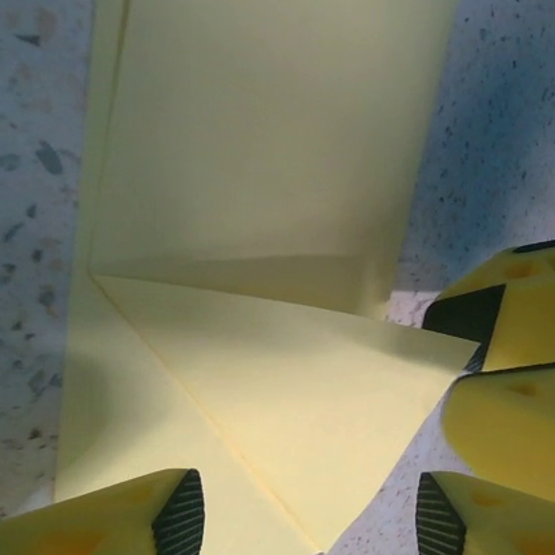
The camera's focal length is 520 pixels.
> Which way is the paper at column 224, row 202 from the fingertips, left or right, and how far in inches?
Left by 0.7 in.
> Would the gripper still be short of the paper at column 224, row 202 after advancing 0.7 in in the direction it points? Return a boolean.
True
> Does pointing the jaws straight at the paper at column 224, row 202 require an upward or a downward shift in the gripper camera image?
Up.
